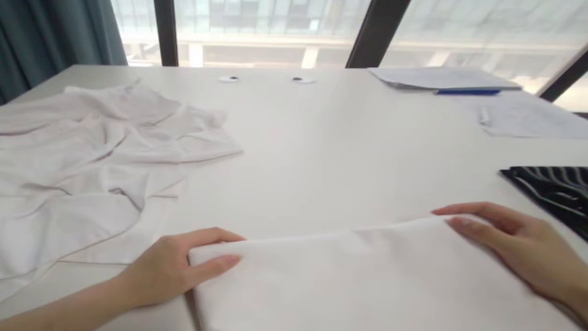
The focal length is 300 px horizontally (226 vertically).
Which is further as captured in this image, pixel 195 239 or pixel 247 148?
pixel 247 148

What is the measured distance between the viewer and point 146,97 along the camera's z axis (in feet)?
1.789

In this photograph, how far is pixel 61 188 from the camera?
317mm

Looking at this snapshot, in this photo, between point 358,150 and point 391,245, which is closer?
point 391,245

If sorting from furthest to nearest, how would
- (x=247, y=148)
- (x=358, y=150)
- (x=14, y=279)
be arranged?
(x=358, y=150) > (x=247, y=148) > (x=14, y=279)

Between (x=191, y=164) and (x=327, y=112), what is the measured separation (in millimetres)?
382

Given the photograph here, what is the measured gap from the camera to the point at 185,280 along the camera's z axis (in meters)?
0.207

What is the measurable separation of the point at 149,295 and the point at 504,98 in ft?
3.102

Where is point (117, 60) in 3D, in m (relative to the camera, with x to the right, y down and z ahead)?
(-0.663, -0.532, 1.150)

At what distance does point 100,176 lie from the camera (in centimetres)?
34.4

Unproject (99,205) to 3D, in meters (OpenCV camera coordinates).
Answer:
(-0.227, 0.054, 0.308)

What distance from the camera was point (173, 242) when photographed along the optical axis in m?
0.226

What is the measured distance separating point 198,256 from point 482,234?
0.267 metres

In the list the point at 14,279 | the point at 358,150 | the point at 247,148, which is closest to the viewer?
the point at 14,279

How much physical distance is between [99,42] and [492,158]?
48.36 inches

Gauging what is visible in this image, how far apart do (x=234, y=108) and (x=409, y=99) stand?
1.347 ft

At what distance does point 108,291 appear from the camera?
0.591ft

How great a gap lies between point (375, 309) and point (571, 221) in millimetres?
329

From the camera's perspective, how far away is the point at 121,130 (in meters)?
0.465

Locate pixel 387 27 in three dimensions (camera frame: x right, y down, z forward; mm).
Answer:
(294, -625, 1424)

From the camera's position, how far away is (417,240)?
32.8 centimetres

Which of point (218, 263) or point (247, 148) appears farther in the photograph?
point (247, 148)

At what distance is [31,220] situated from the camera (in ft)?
0.859
